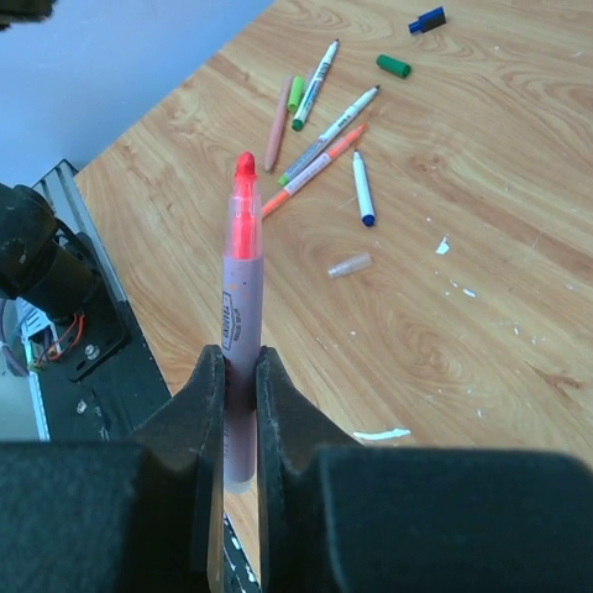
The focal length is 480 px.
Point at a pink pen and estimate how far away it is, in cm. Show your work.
Pixel: (243, 256)
Endpoints: (235, 491), (247, 152)
Span in pixels = sqrt((247 - 235)^2 + (491 - 152)^2) = 339 px
Real span: about 9.3 cm
Depth = focal length * real span / span in pixels = 480 * 9.3 / 339 = 13.2 cm
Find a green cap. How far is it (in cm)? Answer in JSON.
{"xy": [387, 62], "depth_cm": 45.5}
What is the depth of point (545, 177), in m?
0.322
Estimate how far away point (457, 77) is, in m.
0.411
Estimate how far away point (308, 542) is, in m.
0.038
